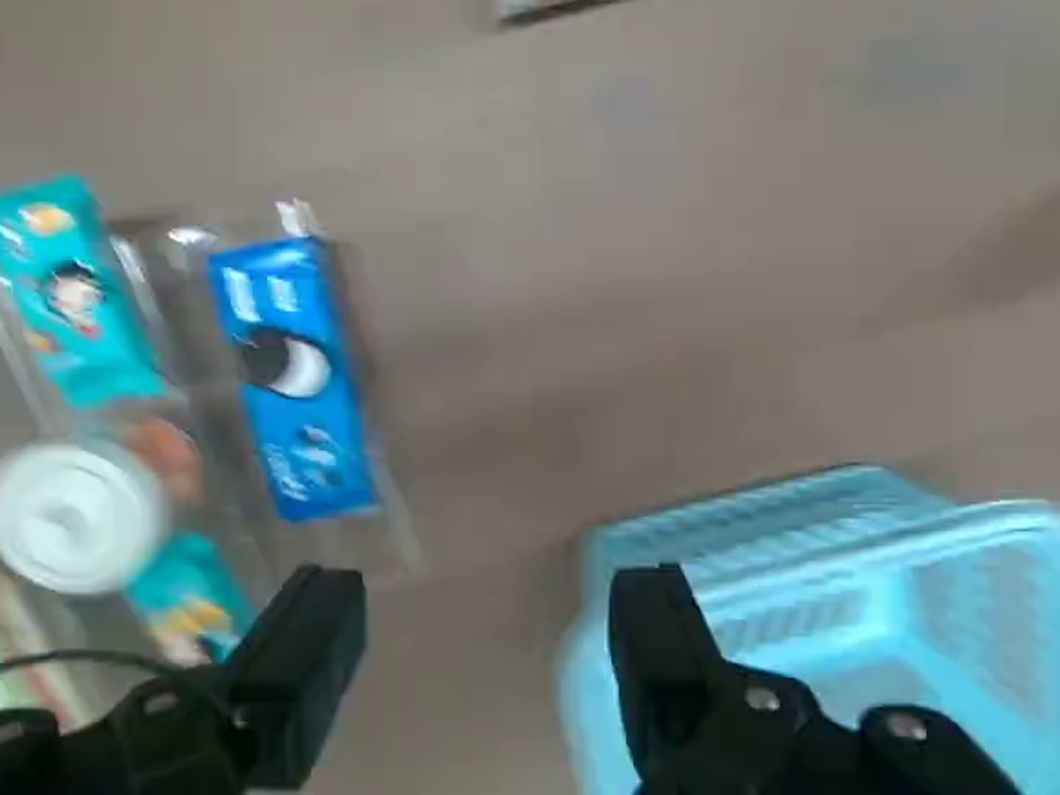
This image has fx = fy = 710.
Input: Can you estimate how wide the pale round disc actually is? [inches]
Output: 3.4 inches
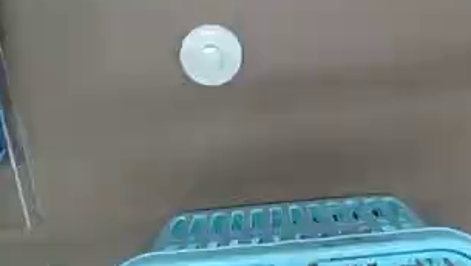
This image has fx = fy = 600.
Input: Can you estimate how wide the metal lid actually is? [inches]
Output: 2.5 inches
